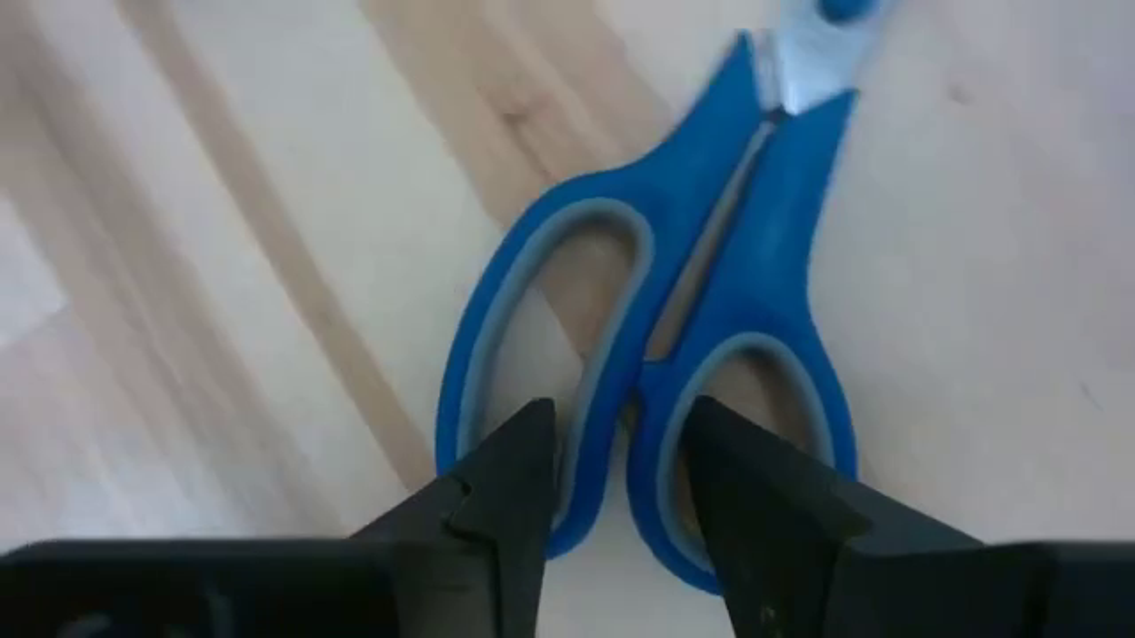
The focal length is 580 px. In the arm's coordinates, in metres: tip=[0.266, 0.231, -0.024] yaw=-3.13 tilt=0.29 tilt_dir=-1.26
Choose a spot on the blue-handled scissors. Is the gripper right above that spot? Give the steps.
Blue-handled scissors: at (683, 337)
Spot straight below the gripper: (624, 422)
Error right in the image ≈ 0.009 m
Error up in the image ≈ 0.018 m
Image right, in the arm's axes = (cos(yaw), sin(yaw)) = (cos(-3.13), sin(-3.13)) = (-1.000, -0.012)
Image up, in the arm's axes = (-sin(yaw), cos(yaw)) = (0.012, -1.000)
Move = error right × image right + error up × image up = 0.009 × (-1.000, -0.012) + 0.018 × (0.012, -1.000) = (-0.009, -0.018) m
Goal = tip + move = (0.266, 0.231) + (-0.009, -0.018) = (0.257, 0.213) m
Length of the move = √((-0.009)² + (-0.018)²) = 0.02012 m
Lined up (within 0.02 m)? 0.02012 ≥ 0.02, so no
